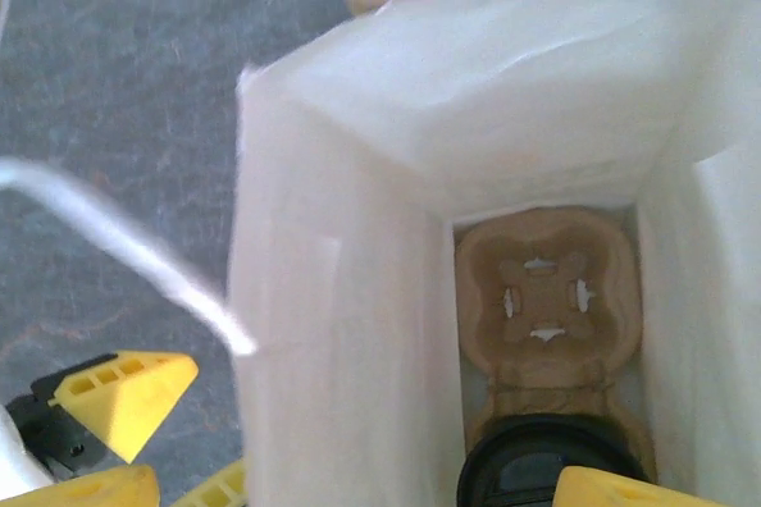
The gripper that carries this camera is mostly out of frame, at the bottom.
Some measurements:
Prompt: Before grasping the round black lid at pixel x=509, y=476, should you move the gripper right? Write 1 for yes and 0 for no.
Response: 1

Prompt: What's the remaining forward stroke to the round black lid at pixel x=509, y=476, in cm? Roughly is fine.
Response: 11 centimetres

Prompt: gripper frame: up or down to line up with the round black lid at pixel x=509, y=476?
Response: down

